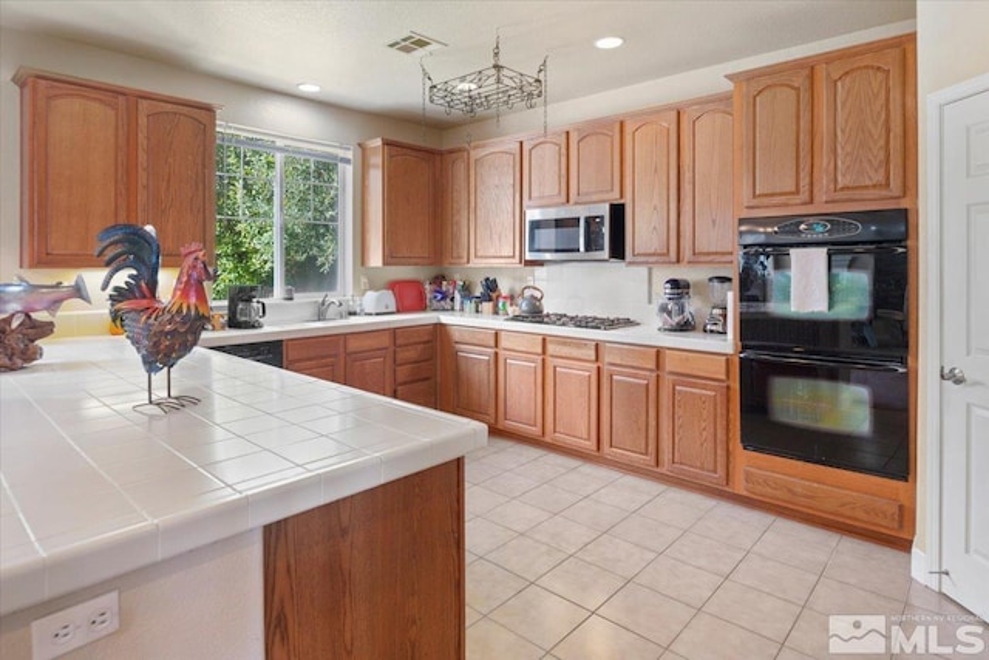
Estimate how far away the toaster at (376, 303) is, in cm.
488.3
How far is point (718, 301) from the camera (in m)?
3.721
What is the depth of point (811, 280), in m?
2.898
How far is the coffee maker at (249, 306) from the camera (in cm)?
393.8
